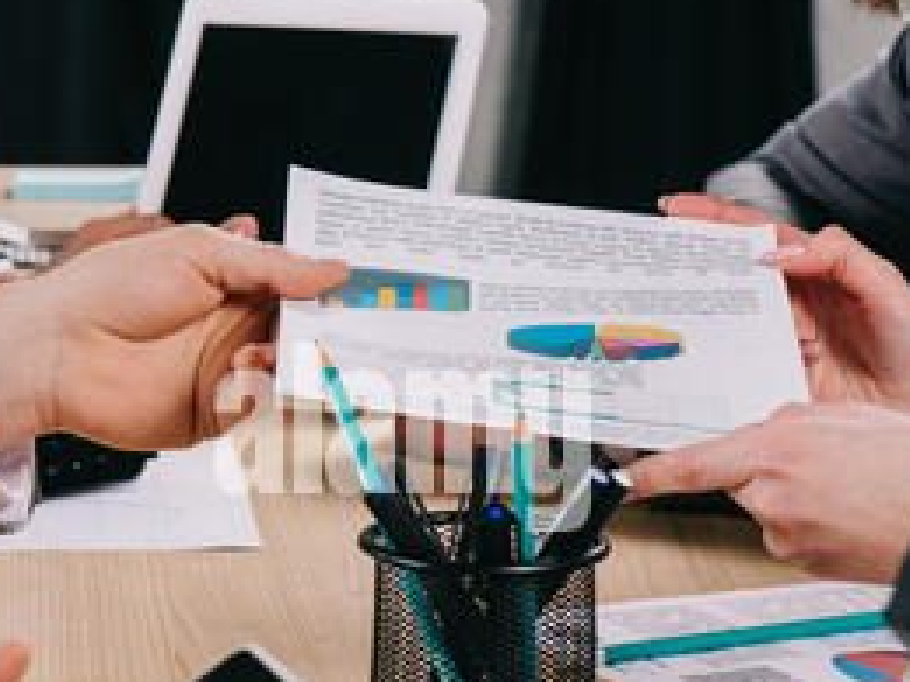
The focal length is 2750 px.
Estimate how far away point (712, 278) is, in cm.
112.3
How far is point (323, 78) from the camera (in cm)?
160.5
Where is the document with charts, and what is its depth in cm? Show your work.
Position in the image: (537, 316)
Opposite edges: (285, 309), (796, 351)
Size in the image = √((796 − 285)² + (351 − 309)²) = 513 px
Real size ≈ 20.1 cm
Distance = focal length × real size ÷ size in the image = 2750 × 20.1 ÷ 513 = 107.7 cm
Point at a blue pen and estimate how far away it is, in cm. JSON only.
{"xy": [421, 603], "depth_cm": 93.0}
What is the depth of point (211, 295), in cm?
111.8
